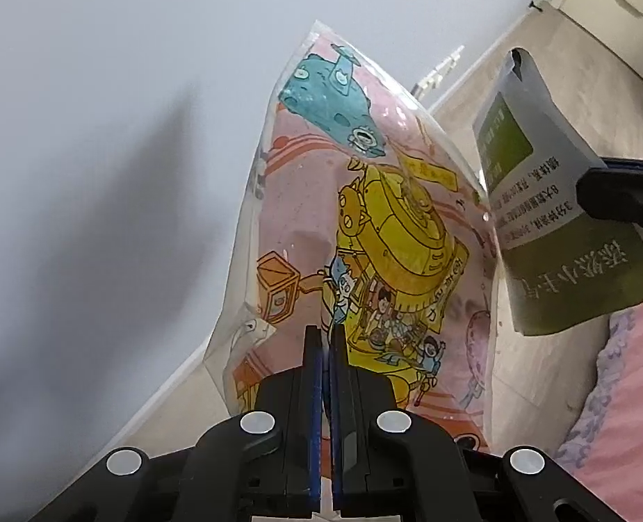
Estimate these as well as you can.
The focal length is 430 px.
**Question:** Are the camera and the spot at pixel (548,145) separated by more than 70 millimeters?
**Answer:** Yes

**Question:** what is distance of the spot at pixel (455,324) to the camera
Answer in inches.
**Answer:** 6.9 inches

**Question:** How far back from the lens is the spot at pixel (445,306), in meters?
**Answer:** 0.174 meters

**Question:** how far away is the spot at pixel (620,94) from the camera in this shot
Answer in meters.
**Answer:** 1.750 meters

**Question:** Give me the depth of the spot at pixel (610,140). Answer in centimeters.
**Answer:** 146.9 centimeters

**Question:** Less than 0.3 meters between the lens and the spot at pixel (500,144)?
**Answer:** Yes

